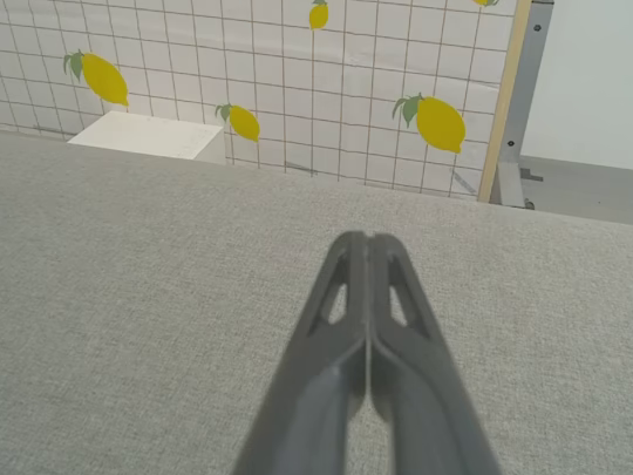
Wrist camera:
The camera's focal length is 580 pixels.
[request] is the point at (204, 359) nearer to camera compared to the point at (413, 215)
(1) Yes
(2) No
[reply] (1) Yes
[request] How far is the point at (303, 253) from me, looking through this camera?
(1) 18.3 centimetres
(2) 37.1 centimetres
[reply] (2) 37.1 centimetres
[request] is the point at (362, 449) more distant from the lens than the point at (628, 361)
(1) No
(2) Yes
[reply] (1) No
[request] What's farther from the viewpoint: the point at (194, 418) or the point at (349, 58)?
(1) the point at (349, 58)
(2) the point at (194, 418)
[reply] (1) the point at (349, 58)
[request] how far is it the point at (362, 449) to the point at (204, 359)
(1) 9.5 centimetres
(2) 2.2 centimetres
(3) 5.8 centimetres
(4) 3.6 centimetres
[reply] (1) 9.5 centimetres
